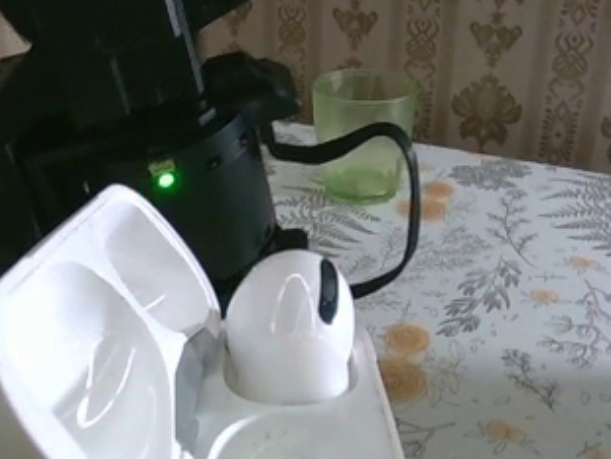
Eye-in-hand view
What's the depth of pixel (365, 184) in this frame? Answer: Approx. 621 mm.
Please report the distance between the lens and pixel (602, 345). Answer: Approx. 460 mm.
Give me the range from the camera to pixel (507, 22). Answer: Approx. 717 mm.
